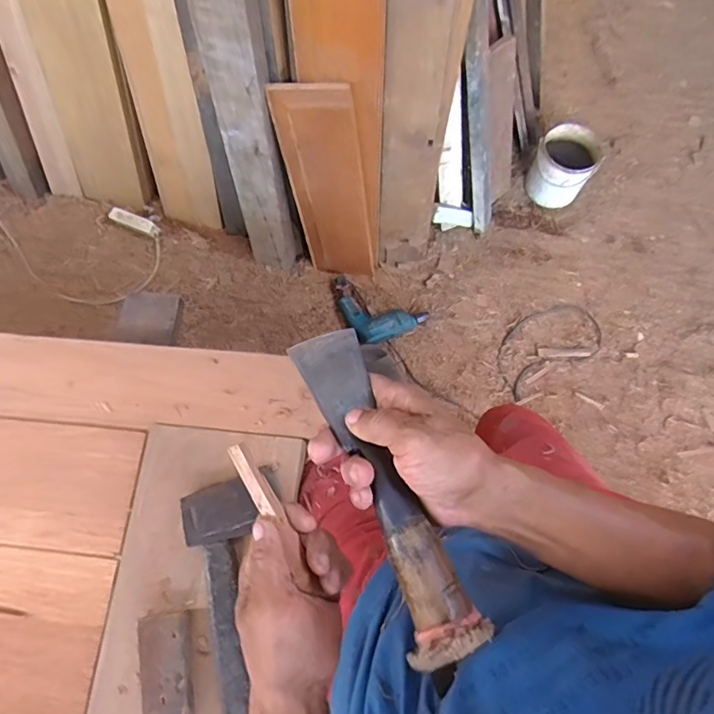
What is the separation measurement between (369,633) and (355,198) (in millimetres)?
1032

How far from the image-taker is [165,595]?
0.591 metres

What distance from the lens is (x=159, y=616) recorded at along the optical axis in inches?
22.07

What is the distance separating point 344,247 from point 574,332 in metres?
0.718

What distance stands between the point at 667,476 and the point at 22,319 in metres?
1.809

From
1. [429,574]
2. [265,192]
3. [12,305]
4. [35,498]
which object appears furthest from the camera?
[12,305]

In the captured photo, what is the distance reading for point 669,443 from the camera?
1375 mm

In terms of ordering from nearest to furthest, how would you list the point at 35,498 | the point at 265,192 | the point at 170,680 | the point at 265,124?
the point at 170,680
the point at 35,498
the point at 265,124
the point at 265,192

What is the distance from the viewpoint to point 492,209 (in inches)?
62.22

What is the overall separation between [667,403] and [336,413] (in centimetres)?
137.4

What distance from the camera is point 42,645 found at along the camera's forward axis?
59.0cm

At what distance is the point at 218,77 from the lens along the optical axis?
1022 millimetres

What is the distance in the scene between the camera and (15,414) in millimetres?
676

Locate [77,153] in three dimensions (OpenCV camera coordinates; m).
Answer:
(-0.836, -0.610, 1.513)

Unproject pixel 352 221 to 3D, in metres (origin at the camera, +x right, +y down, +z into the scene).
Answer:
(-0.013, -0.363, 1.354)

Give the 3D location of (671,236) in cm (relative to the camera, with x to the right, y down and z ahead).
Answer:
(101.1, -38.7, 162.2)

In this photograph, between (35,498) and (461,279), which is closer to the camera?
(35,498)

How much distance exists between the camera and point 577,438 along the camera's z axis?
1361 millimetres

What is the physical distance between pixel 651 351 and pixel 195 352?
135.3 centimetres

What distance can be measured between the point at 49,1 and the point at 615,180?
1.653 metres

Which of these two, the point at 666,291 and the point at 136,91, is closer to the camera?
the point at 136,91

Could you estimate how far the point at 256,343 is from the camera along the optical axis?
4.736ft

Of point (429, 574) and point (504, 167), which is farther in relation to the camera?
point (504, 167)
